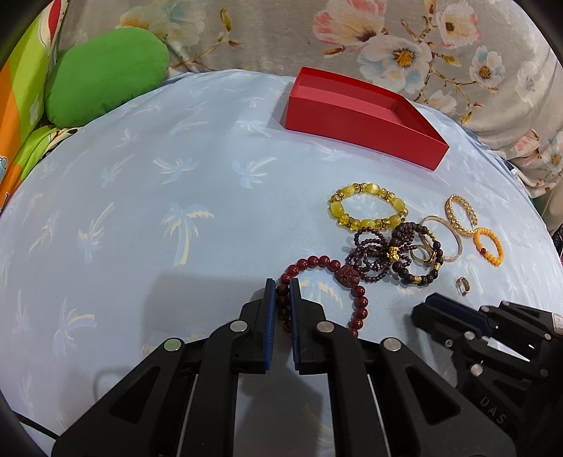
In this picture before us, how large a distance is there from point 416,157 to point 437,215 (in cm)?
11.0

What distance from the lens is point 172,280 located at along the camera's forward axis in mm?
122

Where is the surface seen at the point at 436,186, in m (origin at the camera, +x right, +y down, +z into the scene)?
(0.210, -0.058, 0.237)

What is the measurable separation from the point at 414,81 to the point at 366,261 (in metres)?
0.65

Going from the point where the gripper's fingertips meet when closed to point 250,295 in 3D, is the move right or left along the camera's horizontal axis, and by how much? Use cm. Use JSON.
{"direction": "left", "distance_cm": 1.9}

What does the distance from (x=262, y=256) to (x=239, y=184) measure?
0.07 meters

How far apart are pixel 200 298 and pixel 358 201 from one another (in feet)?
0.51

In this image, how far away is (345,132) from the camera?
0.839 feet

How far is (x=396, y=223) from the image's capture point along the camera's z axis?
174mm

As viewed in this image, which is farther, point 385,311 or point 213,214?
point 213,214

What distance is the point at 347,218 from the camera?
6.62 inches

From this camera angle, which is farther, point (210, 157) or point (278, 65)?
point (278, 65)

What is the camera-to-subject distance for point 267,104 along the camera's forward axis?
0.31 meters

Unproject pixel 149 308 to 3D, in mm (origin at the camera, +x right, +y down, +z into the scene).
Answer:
(-81, 49, 108)

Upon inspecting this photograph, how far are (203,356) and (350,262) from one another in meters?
0.12

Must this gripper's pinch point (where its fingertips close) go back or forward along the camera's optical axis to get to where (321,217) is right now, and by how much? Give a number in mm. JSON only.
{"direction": "forward", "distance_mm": 41}

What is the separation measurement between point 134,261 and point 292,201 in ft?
0.43

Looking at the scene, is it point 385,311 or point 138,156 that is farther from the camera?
point 138,156

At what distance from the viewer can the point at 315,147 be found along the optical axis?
0.774 ft

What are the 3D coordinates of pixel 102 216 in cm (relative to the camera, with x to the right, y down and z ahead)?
(-15.6, -1.0, 14.2)

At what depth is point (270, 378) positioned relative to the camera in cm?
9.6

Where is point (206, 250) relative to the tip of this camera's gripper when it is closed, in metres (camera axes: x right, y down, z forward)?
(-0.051, -0.020, 0.009)

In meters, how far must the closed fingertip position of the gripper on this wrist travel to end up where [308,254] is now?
0.03

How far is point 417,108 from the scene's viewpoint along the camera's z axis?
0.41 m

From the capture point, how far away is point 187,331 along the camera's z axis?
105mm

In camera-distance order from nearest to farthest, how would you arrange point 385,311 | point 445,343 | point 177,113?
point 445,343, point 385,311, point 177,113

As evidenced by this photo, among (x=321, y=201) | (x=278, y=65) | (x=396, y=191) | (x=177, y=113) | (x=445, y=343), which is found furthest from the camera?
(x=278, y=65)
